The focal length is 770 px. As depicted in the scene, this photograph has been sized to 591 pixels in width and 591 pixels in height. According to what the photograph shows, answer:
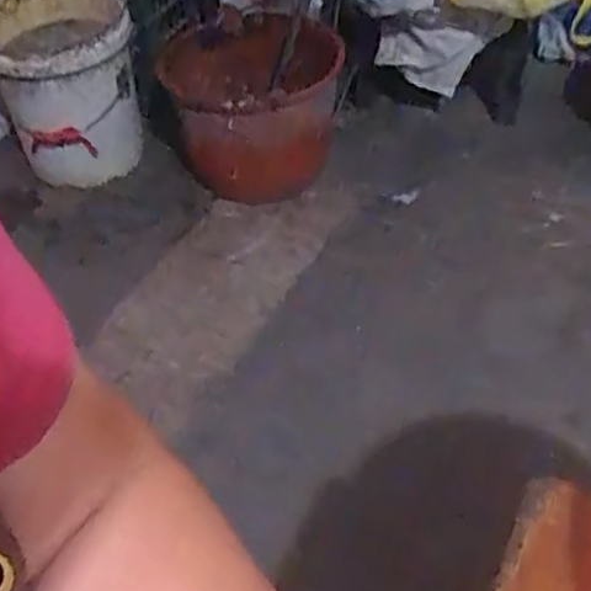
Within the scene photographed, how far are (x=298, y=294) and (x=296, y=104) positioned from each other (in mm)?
320

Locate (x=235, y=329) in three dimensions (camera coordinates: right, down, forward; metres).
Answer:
(-0.098, 0.055, 1.260)

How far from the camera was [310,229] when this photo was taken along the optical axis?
1415 millimetres

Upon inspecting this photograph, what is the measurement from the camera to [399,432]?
1.135m

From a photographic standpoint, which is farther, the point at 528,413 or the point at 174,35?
the point at 174,35

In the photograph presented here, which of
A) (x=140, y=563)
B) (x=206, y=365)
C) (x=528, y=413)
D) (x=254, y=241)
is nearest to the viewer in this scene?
(x=140, y=563)

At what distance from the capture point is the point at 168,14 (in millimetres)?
1469

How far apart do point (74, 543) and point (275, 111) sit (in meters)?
1.109

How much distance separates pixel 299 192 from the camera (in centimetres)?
143.9

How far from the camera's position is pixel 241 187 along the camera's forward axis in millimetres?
1486

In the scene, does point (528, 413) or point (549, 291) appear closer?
point (528, 413)

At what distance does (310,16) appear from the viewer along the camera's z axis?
5.009 feet

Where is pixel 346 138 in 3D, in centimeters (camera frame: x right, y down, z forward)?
(10.3, -31.7, 158.6)

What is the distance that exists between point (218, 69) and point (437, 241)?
54.0 cm

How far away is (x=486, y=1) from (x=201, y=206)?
62.1 cm

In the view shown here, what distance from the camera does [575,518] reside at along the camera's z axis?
0.476m

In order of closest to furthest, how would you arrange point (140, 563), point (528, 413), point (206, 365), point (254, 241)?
point (140, 563) < point (528, 413) < point (206, 365) < point (254, 241)

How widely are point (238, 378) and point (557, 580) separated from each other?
827mm

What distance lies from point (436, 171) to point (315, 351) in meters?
0.458

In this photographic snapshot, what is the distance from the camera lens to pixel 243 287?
1.293m

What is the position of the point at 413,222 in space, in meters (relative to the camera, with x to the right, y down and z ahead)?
(0.210, -0.131, 1.403)

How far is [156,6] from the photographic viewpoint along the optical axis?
146.8 centimetres
